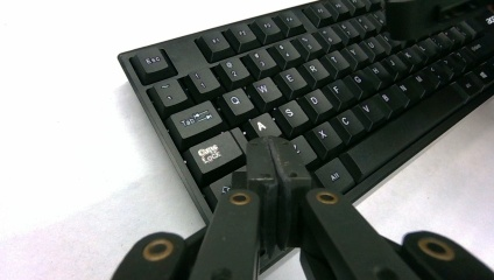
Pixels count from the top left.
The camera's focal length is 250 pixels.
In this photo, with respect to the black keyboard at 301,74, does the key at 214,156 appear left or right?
Left.
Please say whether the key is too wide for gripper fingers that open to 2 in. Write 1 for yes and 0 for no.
0
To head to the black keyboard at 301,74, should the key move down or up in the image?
Up.
